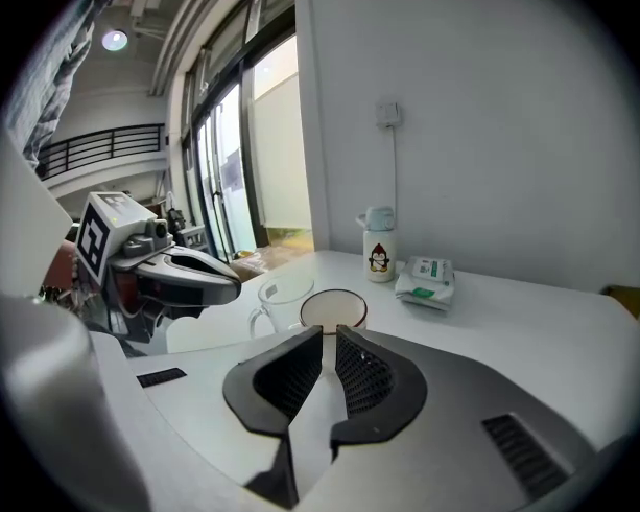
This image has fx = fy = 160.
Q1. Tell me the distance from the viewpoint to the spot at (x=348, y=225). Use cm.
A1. 64.4 cm

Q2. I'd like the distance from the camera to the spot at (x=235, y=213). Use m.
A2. 1.802 m

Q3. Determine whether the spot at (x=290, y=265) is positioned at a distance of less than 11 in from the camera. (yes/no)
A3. No

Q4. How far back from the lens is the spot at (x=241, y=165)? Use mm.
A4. 1393 mm

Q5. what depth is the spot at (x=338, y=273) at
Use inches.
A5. 18.4 in

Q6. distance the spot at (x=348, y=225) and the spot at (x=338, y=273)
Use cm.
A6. 25.9 cm

